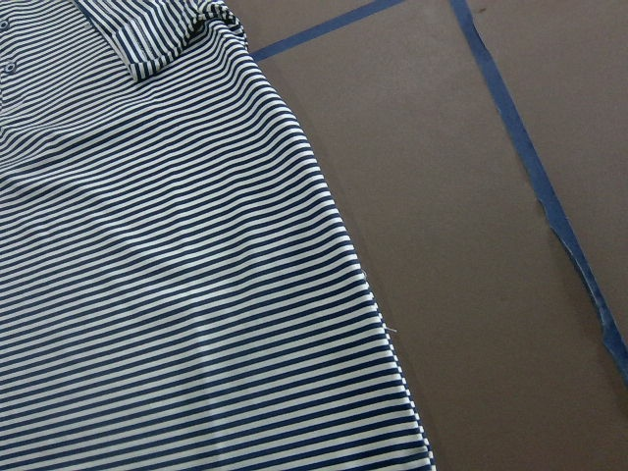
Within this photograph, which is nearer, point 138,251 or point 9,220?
point 138,251

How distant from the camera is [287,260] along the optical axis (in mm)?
284

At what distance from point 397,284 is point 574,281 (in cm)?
9.3

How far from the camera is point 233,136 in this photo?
32.5 cm

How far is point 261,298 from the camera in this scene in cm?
28.0

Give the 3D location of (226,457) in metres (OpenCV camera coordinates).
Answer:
(-0.051, 0.128, 0.259)

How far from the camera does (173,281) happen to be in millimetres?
303

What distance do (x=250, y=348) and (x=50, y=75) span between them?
0.310m

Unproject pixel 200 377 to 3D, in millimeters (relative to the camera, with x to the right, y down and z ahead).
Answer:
(-70, 87, 276)

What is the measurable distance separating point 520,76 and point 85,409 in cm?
34.7

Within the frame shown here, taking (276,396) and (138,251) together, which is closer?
(276,396)

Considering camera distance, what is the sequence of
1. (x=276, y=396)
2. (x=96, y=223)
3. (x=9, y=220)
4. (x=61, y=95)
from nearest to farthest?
1. (x=276, y=396)
2. (x=96, y=223)
3. (x=9, y=220)
4. (x=61, y=95)

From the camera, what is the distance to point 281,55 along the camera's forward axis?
0.338 metres

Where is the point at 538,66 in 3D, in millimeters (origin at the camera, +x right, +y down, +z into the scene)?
(139, -105, 282)

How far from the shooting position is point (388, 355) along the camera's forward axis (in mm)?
249

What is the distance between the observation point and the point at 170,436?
0.271m

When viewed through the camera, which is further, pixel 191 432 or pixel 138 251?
pixel 138 251

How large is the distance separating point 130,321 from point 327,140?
7.00 inches

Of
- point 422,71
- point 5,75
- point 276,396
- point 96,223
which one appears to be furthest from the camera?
point 5,75

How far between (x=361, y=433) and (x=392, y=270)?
0.301 feet

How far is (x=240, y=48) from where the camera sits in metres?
0.336

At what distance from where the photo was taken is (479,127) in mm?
281

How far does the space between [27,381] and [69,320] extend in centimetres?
4.8
